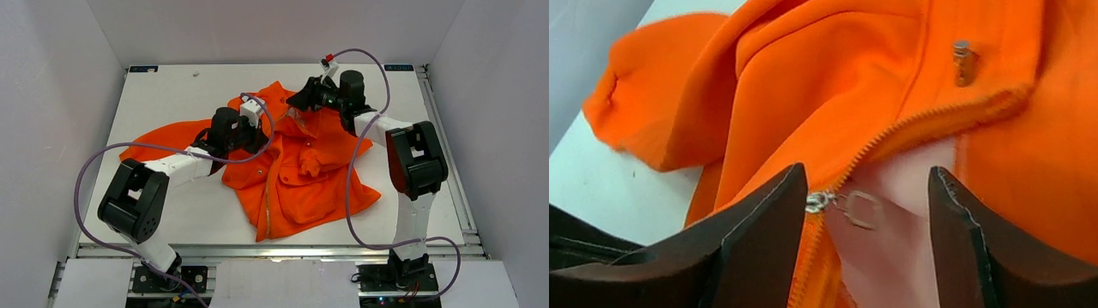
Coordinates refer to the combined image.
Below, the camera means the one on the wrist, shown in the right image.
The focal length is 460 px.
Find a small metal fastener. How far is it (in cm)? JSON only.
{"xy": [962, 61], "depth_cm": 22.6}
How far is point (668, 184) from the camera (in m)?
0.466
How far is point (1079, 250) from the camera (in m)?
0.174
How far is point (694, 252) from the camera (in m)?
0.075
